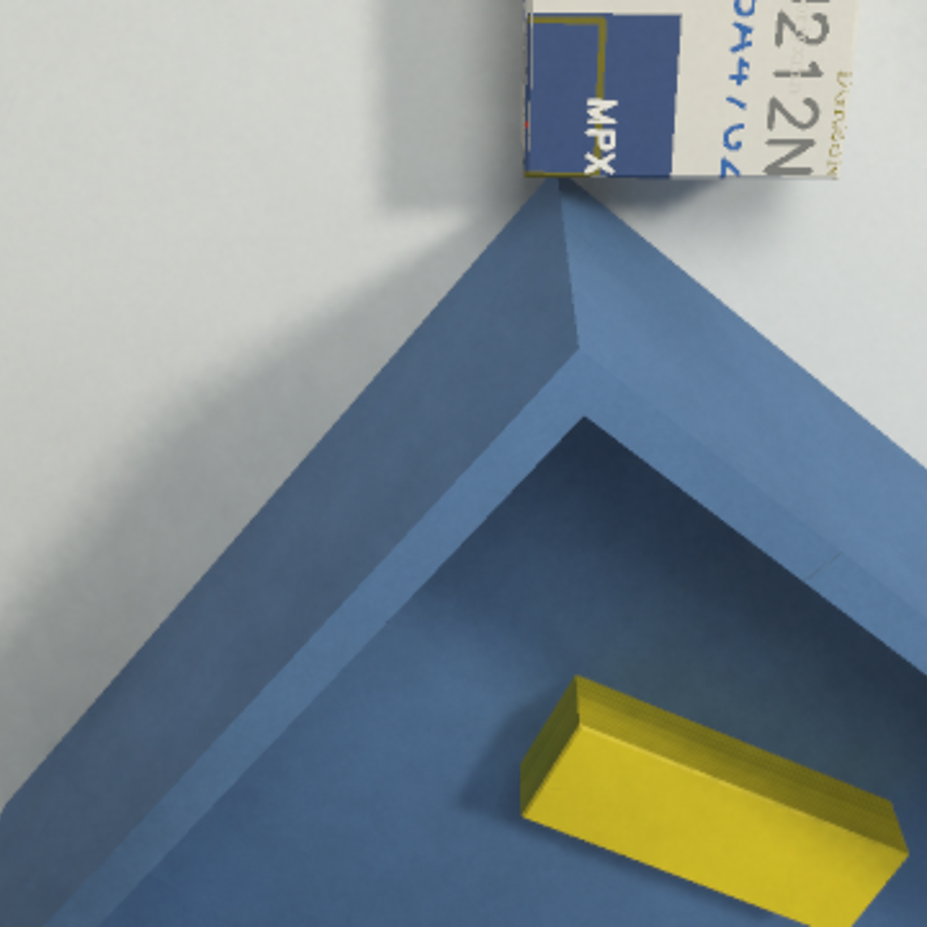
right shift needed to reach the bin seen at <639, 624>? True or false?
True

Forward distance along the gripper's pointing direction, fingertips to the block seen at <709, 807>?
Approximately 16.9 cm

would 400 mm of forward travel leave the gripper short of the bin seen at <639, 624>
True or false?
False

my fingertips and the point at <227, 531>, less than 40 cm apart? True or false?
True

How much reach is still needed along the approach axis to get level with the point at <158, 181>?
Approximately 19.7 cm

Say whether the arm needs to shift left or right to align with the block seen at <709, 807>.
Right

